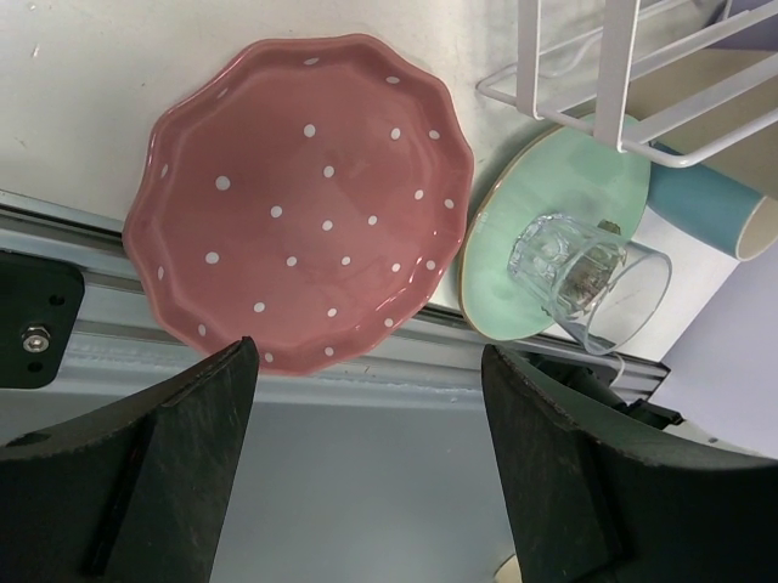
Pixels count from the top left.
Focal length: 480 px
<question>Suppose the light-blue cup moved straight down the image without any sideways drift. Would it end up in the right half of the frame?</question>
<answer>Yes</answer>
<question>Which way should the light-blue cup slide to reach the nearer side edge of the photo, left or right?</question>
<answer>Right</answer>
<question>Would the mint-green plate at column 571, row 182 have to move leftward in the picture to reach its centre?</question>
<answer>Yes</answer>
